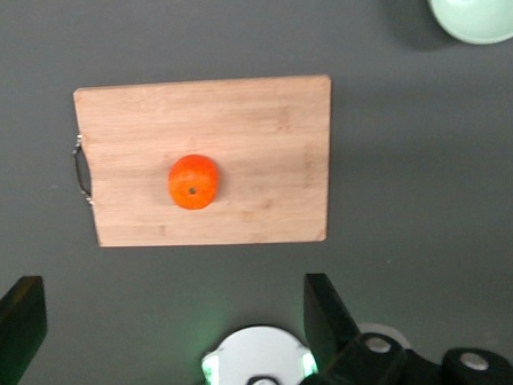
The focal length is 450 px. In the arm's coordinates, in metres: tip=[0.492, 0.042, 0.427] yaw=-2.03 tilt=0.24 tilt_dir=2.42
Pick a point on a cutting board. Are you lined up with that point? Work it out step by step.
Cutting board: at (262, 130)
Where the gripper would land: (216, 77)
Gap right in the picture ≈ 0.060 m
Gap up in the picture ≈ -0.067 m
Picture right, in the arm's axes = (cos(yaw), sin(yaw)) = (cos(-2.03), sin(-2.03)) = (-0.443, -0.896)
Picture up, in the arm's axes = (-sin(yaw), cos(yaw)) = (0.896, -0.443)
Move = gap right * picture right + gap up * picture up = 0.060 * (-0.443, -0.896) + (-0.067) * (0.896, -0.443) = (-0.087, -0.024) m
New position = tip + move = (0.492, 0.042) + (-0.087, -0.024) = (0.405, 0.018) m
Length of the move = sqrt((-0.087)^2 + (-0.024)^2) = 0.090 m
Lined up (within 0.02 m)? 0.090 >= 0.02, so no
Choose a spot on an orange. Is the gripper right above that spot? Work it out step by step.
Orange: at (194, 173)
Where the gripper would land: (216, 77)
Gap right in the picture ≈ -0.027 m
Gap up in the picture ≈ -0.109 m
Picture right, in the arm's axes = (cos(yaw), sin(yaw)) = (cos(-2.03), sin(-2.03)) = (-0.443, -0.896)
Picture up, in the arm's axes = (-sin(yaw), cos(yaw)) = (0.896, -0.443)
Move = gap right * picture right + gap up * picture up = -0.027 * (-0.443, -0.896) + (-0.109) * (0.896, -0.443) = (-0.086, 0.072) m
New position = tip + move = (0.492, 0.042) + (-0.086, 0.072) = (0.406, 0.114) m
Length of the move = sqrt((-0.086)^2 + 0.072^2) = 0.112 m
Lined up (within 0.02 m)? 0.112 >= 0.02, so no
